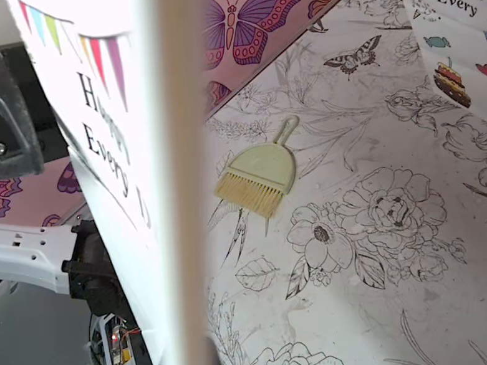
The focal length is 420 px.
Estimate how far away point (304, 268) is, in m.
0.49
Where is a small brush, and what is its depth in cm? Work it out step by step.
Pixel: (258, 172)
Edge pixels: (240, 207), (295, 118)
Apparent size = √((295 − 240)² + (207 − 118)²) = 105 px
True size ≈ 15.7 cm
Depth = focal length × true size ÷ apparent size = 420 × 15.7 ÷ 105 = 62.8 cm
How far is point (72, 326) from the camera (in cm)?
65.2
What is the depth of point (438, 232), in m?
0.43
